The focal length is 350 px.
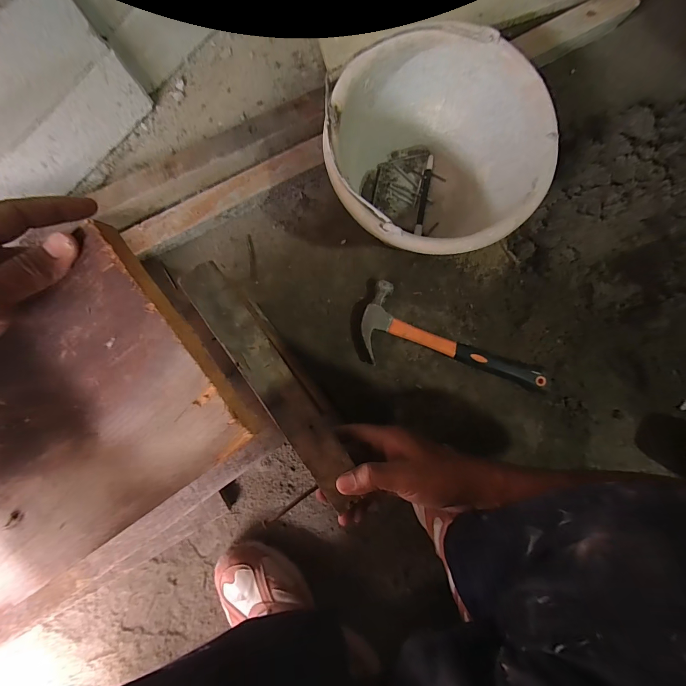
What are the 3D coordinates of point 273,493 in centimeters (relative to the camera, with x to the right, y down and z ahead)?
(-10.6, 23.0, 53.2)

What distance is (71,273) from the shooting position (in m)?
0.235

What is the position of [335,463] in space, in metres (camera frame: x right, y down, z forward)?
(-0.007, 0.111, 0.320)

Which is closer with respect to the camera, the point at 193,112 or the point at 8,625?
the point at 8,625

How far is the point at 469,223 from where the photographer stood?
0.521 meters

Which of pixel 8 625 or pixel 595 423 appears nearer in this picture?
pixel 8 625

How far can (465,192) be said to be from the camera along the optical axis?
52.5cm

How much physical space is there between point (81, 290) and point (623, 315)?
2.081 feet

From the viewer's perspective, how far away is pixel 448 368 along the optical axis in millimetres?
532

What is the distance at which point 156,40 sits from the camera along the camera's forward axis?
0.506 m

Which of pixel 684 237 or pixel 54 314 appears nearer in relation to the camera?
pixel 54 314

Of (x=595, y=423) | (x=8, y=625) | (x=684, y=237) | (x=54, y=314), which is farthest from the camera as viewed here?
(x=595, y=423)

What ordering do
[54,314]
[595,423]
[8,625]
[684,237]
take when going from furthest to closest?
1. [595,423]
2. [684,237]
3. [8,625]
4. [54,314]

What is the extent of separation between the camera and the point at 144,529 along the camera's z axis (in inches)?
15.27

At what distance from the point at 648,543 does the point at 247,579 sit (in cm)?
48.2

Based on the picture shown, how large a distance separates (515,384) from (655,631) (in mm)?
424

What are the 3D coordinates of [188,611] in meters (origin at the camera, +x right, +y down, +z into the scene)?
(-0.232, 0.404, 0.523)

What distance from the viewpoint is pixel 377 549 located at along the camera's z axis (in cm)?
53.4

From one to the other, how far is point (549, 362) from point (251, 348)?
0.440 m

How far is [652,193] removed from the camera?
0.456 metres

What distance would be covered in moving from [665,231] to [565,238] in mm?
111

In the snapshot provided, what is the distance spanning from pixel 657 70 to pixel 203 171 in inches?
28.04

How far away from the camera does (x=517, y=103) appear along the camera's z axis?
1.339 ft
